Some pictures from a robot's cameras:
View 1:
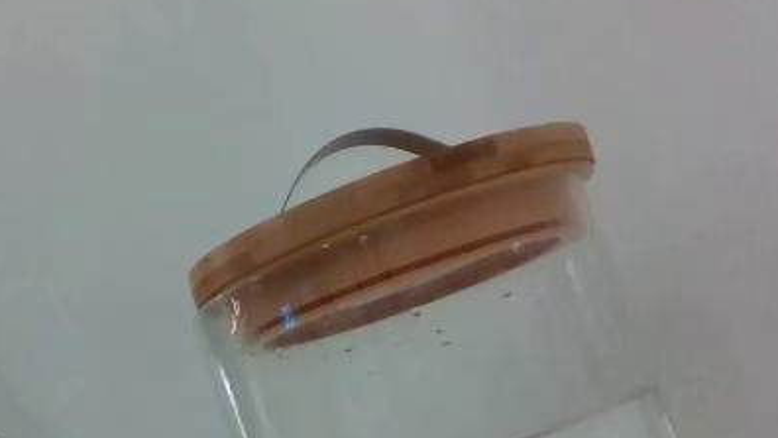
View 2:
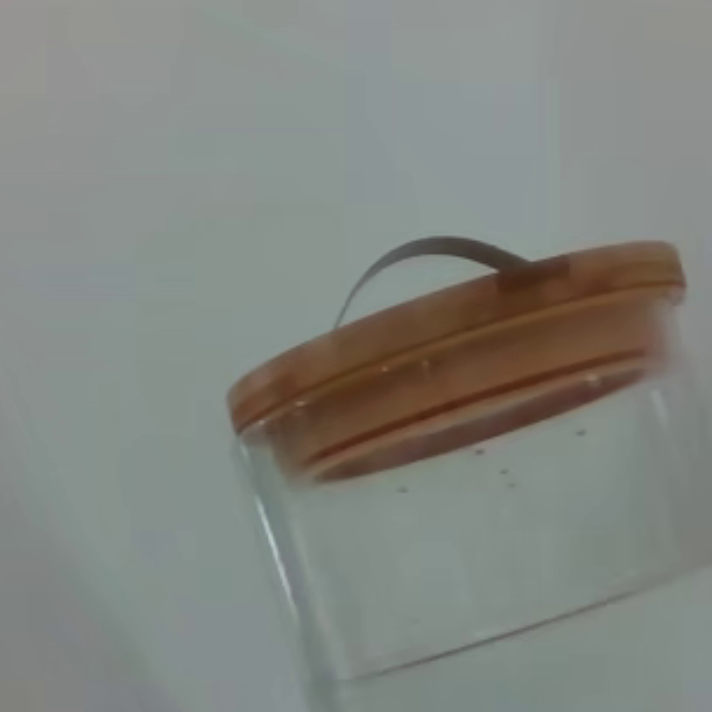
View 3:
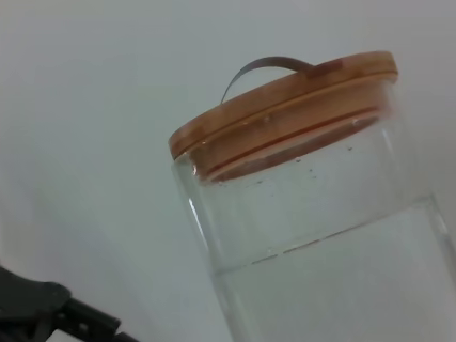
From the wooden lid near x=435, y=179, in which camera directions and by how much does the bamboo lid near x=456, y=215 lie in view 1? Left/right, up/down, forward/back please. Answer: 0.7 centimetres to the right, 1.0 centimetres down and 0.2 centimetres forward
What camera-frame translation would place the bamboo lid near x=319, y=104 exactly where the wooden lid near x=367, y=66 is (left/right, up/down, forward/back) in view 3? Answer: 2.7 centimetres to the right, 2.1 centimetres up and 0.6 centimetres forward
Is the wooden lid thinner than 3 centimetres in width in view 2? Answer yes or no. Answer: no
